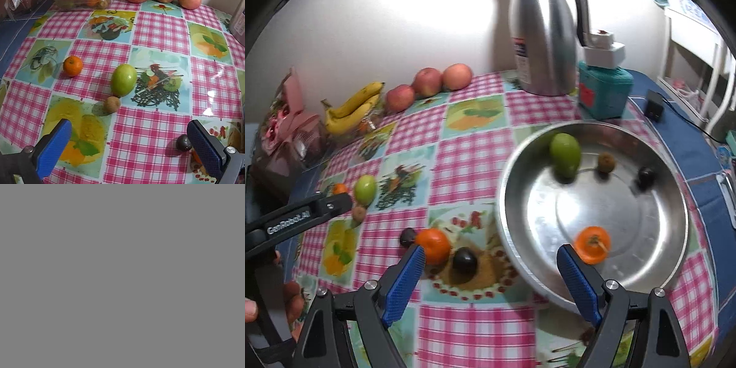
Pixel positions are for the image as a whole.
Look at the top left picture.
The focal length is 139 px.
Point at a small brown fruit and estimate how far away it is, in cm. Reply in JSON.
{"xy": [111, 104], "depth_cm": 19.6}
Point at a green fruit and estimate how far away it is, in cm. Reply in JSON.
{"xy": [124, 80], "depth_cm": 19.8}
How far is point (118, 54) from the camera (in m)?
0.262
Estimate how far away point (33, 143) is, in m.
0.177
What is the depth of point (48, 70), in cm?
24.5
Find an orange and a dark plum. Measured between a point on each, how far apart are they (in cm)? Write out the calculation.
Orange: at (73, 65), depth ~ 21.9 cm
Dark plum: at (184, 142), depth ~ 16.9 cm
Offset across the image ~ 20.4 cm
Depth offset = 21.9 - 16.9 = 5.0 cm
Distance = sqrt(offset across the image**2 + depth offset**2) = sqrt(20.4**2 + 5.0**2) = 21.0 cm
